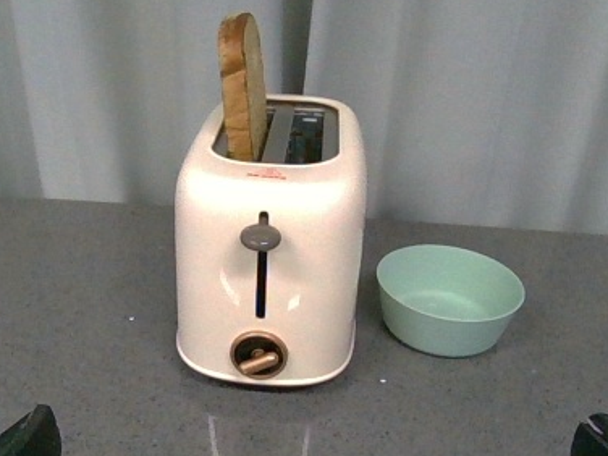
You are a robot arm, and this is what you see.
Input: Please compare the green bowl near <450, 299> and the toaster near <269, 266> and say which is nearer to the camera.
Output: the toaster
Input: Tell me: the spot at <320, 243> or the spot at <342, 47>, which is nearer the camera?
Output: the spot at <320, 243>
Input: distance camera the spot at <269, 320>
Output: ~42.5 cm
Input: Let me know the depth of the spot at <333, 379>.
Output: ~49.0 cm
